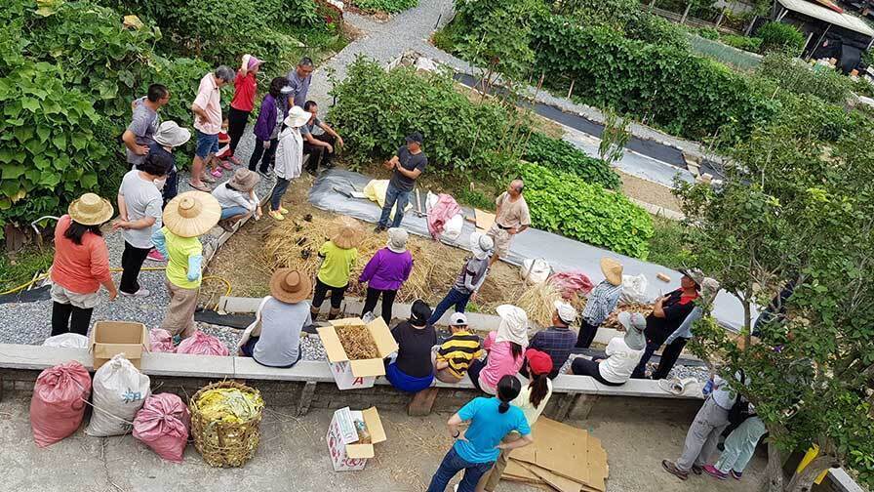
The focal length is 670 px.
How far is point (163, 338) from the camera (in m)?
5.80
